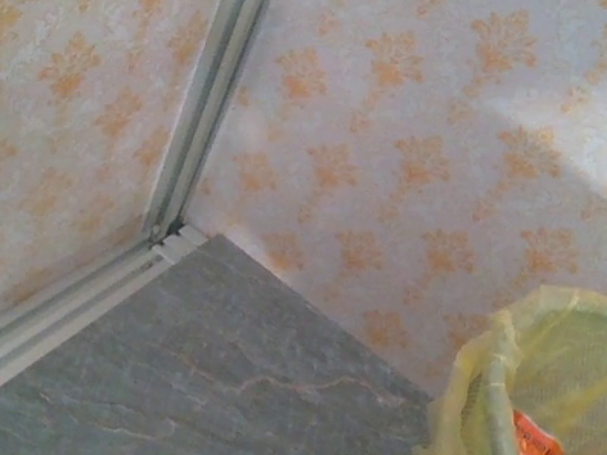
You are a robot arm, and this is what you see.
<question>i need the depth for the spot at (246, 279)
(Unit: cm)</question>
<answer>Approximately 68.4 cm.</answer>
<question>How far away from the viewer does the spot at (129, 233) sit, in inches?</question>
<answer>Maybe 27.6 in.</answer>
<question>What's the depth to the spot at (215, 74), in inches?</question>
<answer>Approximately 23.8 in.</answer>
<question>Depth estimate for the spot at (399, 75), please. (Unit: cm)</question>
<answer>I'd estimate 55.3 cm.</answer>
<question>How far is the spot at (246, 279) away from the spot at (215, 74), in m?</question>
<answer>It comes to 0.225 m.</answer>
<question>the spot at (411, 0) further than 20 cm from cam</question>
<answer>Yep</answer>
